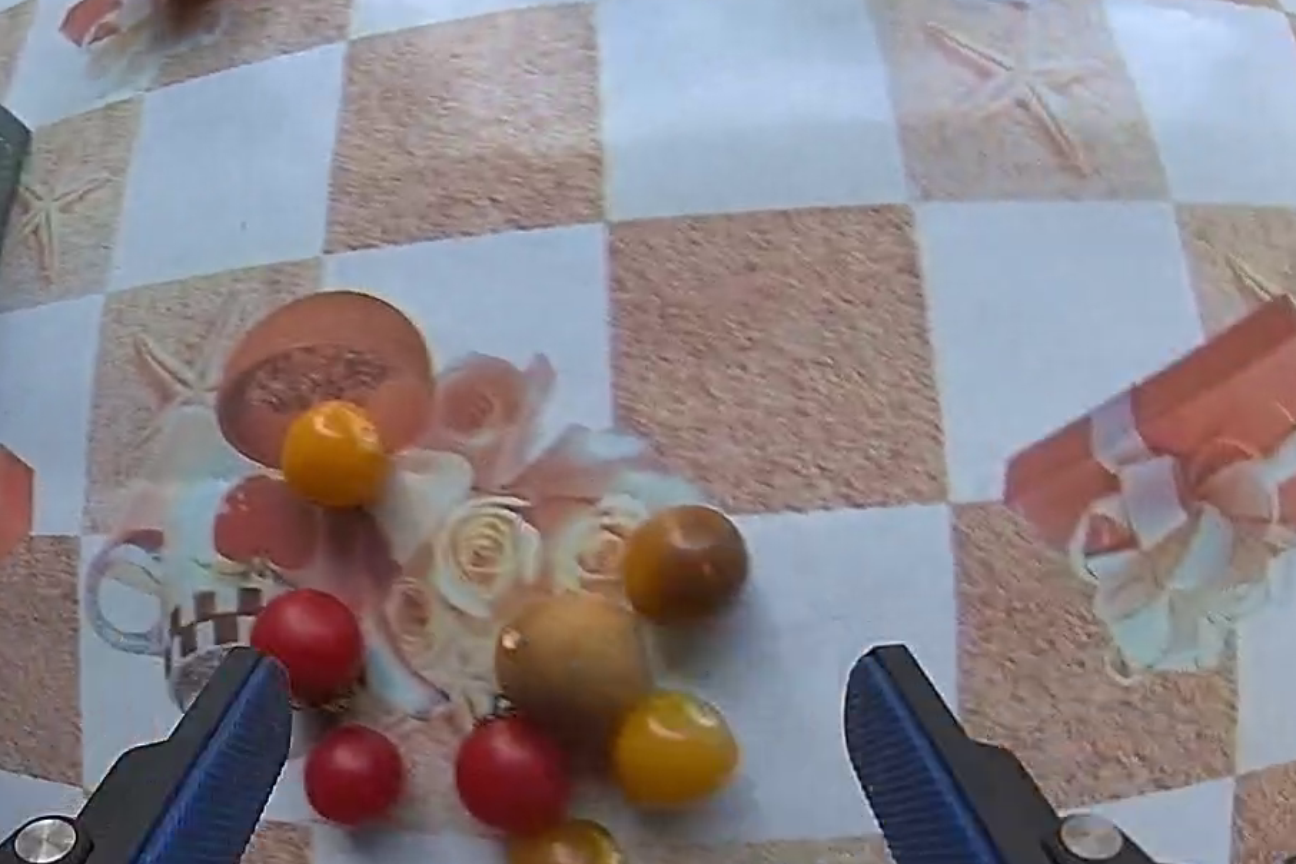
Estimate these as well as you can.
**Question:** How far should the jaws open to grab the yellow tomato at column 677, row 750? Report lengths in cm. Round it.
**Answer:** 2 centimeters

